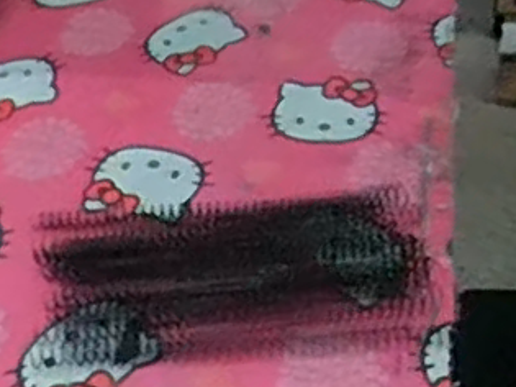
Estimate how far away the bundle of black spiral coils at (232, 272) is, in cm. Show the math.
Edge pixels: (58, 290), (428, 262)
Actual span ≈ 23.7 cm
Apparent span = √((428 - 58)² + (290 - 262)²) = 371 px
Focal length ≈ 920 px
Depth = focal length · actual span / apparent span = 920 · 23.7 / 371 = 58.8 cm
